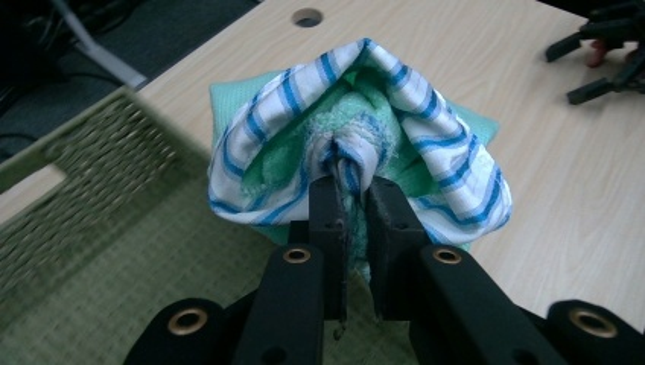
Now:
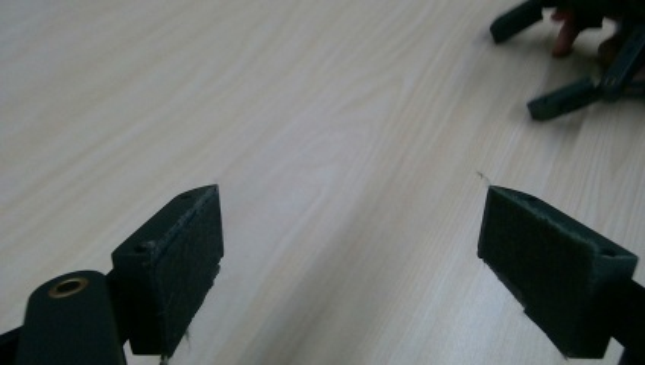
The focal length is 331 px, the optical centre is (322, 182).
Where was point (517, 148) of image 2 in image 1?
[563, 124]
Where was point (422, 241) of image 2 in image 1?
[507, 172]
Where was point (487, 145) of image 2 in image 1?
[543, 122]
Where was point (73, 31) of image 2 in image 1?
[287, 58]
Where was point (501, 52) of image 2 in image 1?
[552, 67]
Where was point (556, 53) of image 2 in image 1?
[590, 65]
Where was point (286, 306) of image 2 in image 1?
hidden
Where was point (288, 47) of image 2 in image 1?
[414, 65]
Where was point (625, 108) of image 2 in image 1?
[639, 98]
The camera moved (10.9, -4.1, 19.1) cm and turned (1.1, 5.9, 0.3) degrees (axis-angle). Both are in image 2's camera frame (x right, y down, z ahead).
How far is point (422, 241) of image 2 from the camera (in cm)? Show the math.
In image 1: (507, 172)
Lens distortion: small
Corrected for the turn = (507, 172) rotated by (-1.1, -5.9, -0.3) degrees = (464, 178)
Disparity in y = 178 - 241 = -63 px
Pixels from centre = 178 - 182 = -4 px
Depth = (focal length × move down - pixels from centre × move ahead) / disparity = (331 × (-4.1) - (-4) × 19.1) / (-63) = (-1357.1 - (-76.4)) / (-63) = -1280.7 / (-63) = 20.3 cm
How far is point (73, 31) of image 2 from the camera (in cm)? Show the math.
In image 1: (287, 58)
Lens distortion: small
Corrected for the turn = (287, 58) rotated by (-1.1, -5.9, -0.3) degrees = (252, 64)
Disparity in x = 252 - 73 = 179 px
Pixels from centre = 252 - 322 = -70 px
Depth = (focal length × move right - pixels from centre × move ahead) / disparity = (331 × 10.9 - (-70) × 19.1) / 179 = (3607.9 - (-1337)) / 179 = 4944.9 / 179 = 27.6 cm
